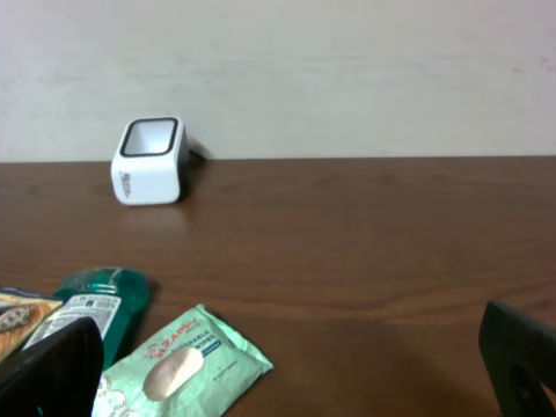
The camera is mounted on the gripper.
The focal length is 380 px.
<question>Is the spot at (34, 383) or is the spot at (52, 122) the farther one from the camera?</question>
<answer>spot at (52, 122)</answer>
<question>Which object lies further away from the lens, the spot at (338, 44) or the spot at (43, 365)?</question>
<answer>spot at (338, 44)</answer>
<question>how far away is the spot at (513, 277) from the camera in this shot
Answer in millimetres. Digits only.</question>
<answer>346</answer>
<question>Hey, which is nearer the camera, the spot at (309, 343) or the spot at (445, 397)?</question>
<answer>spot at (445, 397)</answer>
<question>Straight-line distance, the spot at (309, 343) to the spot at (513, 277)? Answer in millimetres. Digits only.</question>
<answer>204</answer>
